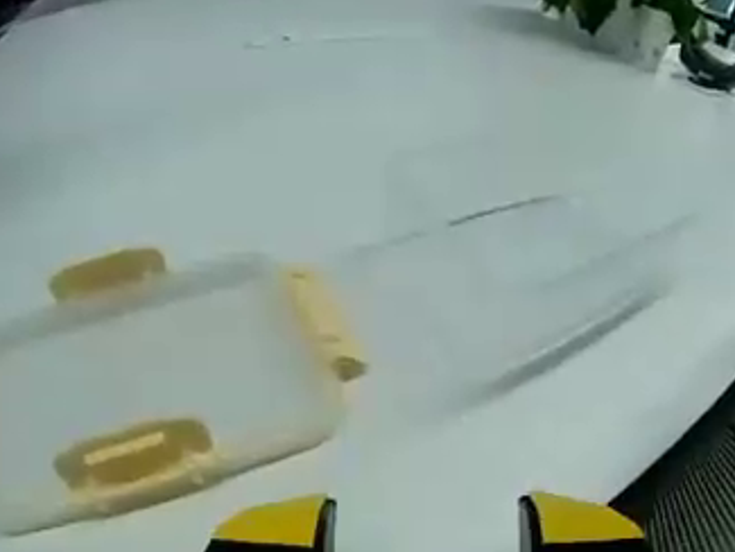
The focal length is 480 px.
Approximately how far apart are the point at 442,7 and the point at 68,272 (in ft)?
2.520

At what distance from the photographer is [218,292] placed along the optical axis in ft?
0.779

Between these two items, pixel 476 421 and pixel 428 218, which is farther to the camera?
pixel 428 218

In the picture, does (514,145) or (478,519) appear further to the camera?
(514,145)

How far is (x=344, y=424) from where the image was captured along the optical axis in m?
0.187

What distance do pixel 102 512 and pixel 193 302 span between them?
11.4cm

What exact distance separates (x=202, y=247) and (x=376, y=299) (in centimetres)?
10.6

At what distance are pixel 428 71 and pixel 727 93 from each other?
617 mm

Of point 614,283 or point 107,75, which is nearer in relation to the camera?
point 614,283

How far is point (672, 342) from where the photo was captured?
218 mm

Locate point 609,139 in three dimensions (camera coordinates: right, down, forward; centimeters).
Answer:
(22.3, -13.0, 39.5)

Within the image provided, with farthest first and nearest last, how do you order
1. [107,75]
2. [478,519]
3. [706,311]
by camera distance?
[107,75]
[706,311]
[478,519]

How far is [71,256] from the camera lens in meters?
0.255

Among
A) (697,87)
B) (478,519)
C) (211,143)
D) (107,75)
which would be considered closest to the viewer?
(478,519)

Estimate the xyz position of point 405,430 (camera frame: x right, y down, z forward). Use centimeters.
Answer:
(1.4, 6.2, 18.5)

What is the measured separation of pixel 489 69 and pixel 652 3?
41.8cm

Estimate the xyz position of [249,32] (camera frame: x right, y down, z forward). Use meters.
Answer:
(-0.172, -0.325, 0.581)

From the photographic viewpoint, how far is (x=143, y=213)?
0.284m

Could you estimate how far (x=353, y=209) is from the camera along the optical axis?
29.0cm

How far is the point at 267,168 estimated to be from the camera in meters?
0.322

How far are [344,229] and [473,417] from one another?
0.439 ft

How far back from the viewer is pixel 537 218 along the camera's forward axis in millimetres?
291

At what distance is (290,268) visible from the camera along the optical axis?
252 millimetres
